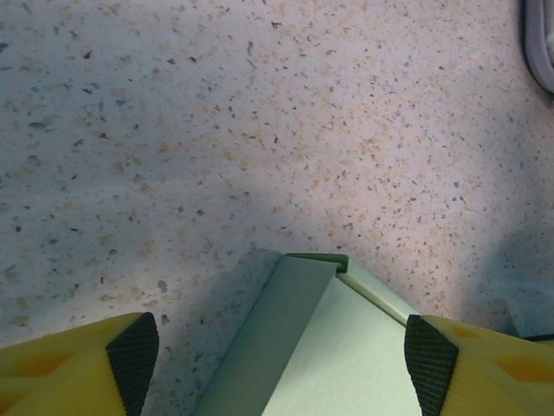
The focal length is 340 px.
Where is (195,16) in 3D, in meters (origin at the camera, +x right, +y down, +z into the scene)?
(-0.033, -0.076, 0.133)

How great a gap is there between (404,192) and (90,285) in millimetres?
149

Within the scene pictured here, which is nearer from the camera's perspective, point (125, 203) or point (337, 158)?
point (125, 203)

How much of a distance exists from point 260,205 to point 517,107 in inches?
8.19

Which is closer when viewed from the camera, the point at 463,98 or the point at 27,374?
the point at 27,374

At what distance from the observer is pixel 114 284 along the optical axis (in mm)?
114

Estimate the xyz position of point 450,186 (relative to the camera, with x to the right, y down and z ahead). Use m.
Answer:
(0.100, -0.012, 0.194)

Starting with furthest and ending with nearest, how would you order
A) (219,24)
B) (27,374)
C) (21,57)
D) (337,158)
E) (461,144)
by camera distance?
(461,144)
(337,158)
(219,24)
(21,57)
(27,374)

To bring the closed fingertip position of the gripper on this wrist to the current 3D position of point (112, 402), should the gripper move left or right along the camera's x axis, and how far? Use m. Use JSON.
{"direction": "left", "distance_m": 0.036}

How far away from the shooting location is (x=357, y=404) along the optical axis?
0.366 feet

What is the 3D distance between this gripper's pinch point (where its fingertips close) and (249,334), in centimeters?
3.7

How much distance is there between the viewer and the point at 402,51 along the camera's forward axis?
0.18 m

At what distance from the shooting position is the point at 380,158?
6.74 inches

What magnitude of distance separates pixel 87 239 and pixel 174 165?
0.04 m

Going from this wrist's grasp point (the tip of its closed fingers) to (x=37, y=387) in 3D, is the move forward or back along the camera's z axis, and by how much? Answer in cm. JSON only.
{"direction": "back", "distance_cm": 3.6}

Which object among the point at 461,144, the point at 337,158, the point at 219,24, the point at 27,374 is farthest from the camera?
the point at 461,144

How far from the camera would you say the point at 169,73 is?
12.7cm

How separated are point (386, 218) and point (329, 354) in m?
0.08

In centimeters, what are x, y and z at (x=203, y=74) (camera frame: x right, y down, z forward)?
(-2.9, -5.3, 13.3)

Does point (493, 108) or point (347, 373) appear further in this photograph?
point (493, 108)

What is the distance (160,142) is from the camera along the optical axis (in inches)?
4.88

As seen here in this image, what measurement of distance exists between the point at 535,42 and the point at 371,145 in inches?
6.56

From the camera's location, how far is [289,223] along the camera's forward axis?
0.476ft

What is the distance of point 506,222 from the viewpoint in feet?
0.71

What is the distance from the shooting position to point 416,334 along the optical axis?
87mm

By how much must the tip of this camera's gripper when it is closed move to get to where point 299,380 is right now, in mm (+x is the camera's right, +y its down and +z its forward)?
(6, 19, 10)

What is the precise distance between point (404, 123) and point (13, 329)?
0.19 meters
